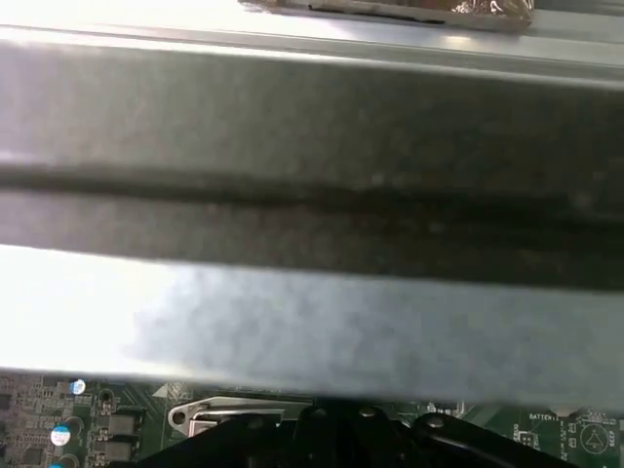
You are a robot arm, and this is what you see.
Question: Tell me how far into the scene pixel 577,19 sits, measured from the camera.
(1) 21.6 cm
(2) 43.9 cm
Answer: 1

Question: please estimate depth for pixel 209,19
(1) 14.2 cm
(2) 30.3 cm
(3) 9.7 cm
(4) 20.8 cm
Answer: 4

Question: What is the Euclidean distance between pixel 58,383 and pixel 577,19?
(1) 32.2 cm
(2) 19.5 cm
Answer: 1

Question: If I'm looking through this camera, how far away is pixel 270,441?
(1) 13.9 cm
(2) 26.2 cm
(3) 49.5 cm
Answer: 1

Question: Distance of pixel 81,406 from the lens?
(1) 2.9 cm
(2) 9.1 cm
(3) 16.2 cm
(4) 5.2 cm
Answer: 3

